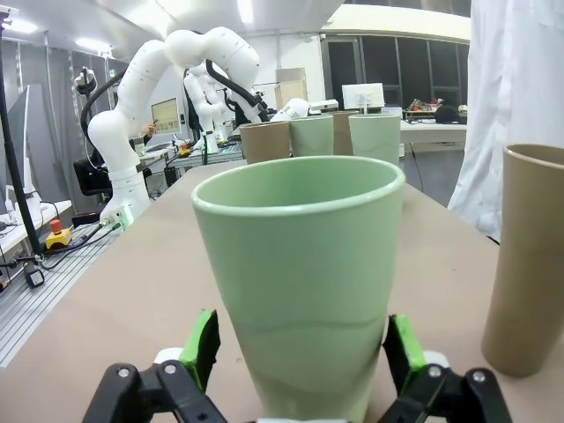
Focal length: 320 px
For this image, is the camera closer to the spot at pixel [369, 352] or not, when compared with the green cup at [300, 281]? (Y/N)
N.
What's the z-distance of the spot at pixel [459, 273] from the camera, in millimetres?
322 millimetres.
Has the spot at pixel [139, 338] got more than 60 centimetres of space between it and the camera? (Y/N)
N.
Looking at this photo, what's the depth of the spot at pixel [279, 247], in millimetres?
101 millimetres.
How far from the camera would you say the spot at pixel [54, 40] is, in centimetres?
320.9 centimetres.
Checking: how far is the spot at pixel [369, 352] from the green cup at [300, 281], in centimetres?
5.8 centimetres.
